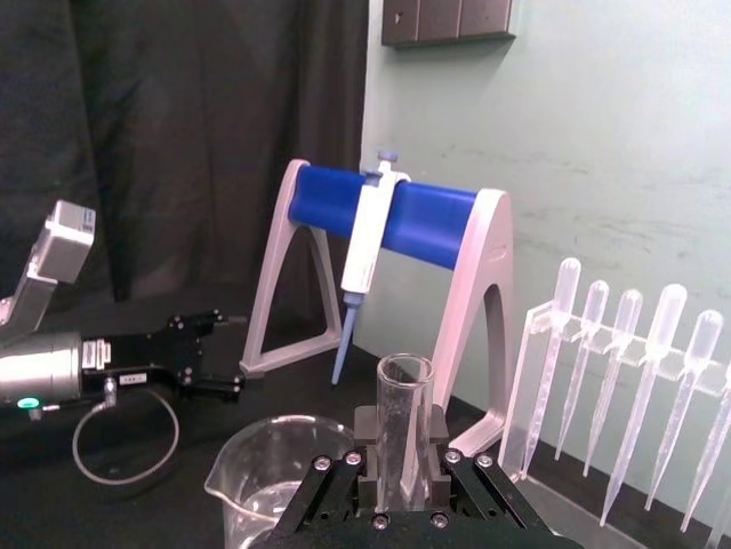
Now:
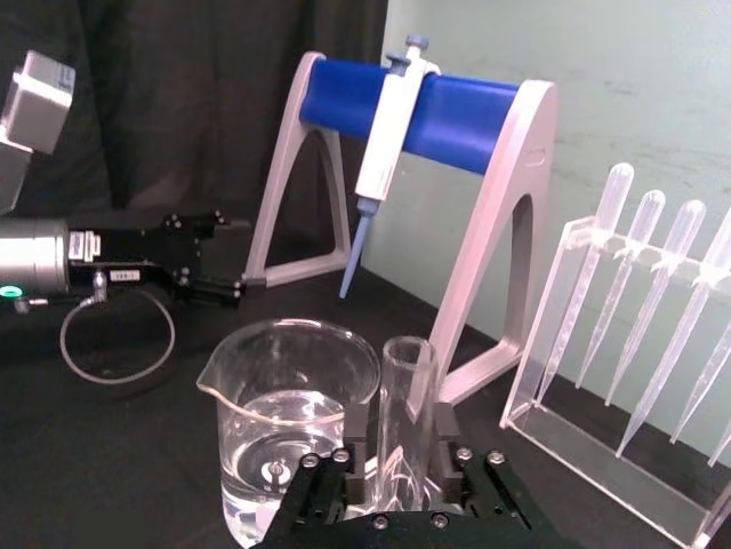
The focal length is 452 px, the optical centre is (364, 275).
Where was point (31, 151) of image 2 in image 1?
[56, 282]
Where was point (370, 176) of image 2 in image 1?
[354, 273]
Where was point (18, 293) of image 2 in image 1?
[35, 404]
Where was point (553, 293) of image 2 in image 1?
[524, 372]
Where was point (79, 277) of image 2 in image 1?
[90, 383]
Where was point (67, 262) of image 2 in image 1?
[81, 371]
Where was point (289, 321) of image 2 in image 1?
[286, 418]
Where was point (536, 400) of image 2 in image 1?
[522, 471]
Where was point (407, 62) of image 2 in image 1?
[379, 175]
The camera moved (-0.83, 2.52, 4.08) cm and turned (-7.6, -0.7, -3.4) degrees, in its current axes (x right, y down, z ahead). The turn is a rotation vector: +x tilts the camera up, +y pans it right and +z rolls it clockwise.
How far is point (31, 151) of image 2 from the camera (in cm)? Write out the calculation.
Match in image 1: (56, 282)
Lens distortion: small
With the camera's turn undone = (56, 282) rotated by (7.6, 0.7, 3.4) degrees = (63, 204)
Disparity in y = 204 − 151 = 53 px
Pixels from centre = 204 − 275 = -71 px
Depth = (focal length × move down − pixels from centre × move ahead) ÷ disparity = (452 × 2.52 − (-71) × 4.08) ÷ 53 = (1139.04 − (-289.68)) ÷ 53 = 1428.72 ÷ 53 = 27.0 cm
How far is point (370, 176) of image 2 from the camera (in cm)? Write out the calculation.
Match in image 1: (354, 273)
Lens distortion: small
With the camera's turn undone = (354, 273) rotated by (7.6, 0.7, 3.4) degrees = (361, 212)
Disparity in y = 212 − 176 = 36 px
Pixels from centre = 212 − 275 = -63 px
Depth = (focal length × move down − pixels from centre × move ahead) ÷ disparity = (452 × 2.52 − (-63) × 4.08) ÷ 36 = (1139.04 − (-257.04)) ÷ 36 = 1396.08 ÷ 36 = 38.8 cm
